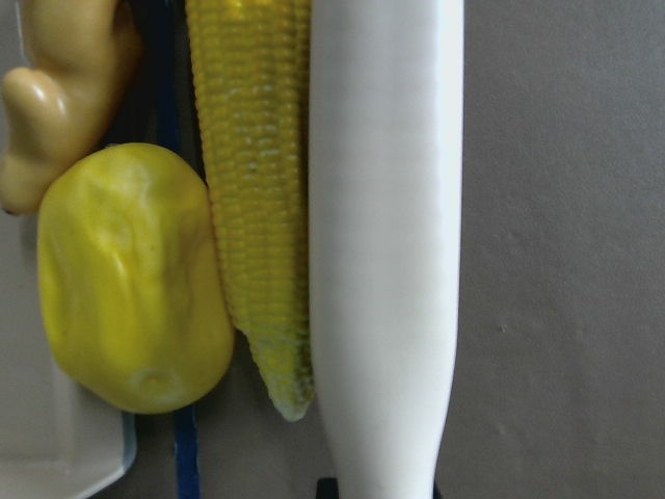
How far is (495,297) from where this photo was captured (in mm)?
191

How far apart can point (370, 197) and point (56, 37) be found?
0.398 ft

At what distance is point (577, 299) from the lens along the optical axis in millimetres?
189

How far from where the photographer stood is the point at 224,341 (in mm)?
158

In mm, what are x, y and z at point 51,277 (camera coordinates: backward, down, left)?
(-159, 10, 93)

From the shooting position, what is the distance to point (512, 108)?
0.621 feet

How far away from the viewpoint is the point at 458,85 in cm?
10.7

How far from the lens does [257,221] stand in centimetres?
13.3

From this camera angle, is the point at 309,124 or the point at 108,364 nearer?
the point at 309,124

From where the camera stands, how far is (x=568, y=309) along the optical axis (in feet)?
0.620

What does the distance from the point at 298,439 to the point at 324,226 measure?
0.405ft

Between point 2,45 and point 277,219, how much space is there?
165 millimetres

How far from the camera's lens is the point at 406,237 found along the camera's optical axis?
0.337 feet

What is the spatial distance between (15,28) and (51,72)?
0.231ft

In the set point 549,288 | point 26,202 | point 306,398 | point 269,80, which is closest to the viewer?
point 269,80

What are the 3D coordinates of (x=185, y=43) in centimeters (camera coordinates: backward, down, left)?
(-19.9, -8.5, 6.1)

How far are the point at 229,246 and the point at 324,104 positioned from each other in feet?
0.177

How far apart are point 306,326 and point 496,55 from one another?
13.3 centimetres

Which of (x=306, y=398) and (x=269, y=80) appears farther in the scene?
(x=306, y=398)

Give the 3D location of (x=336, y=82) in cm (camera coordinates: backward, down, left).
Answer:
(-10.6, -3.6, -0.1)

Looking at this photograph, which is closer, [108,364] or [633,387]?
[108,364]

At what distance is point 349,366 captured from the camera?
106mm

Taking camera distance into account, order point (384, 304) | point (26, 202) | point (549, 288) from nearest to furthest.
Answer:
point (384, 304)
point (26, 202)
point (549, 288)
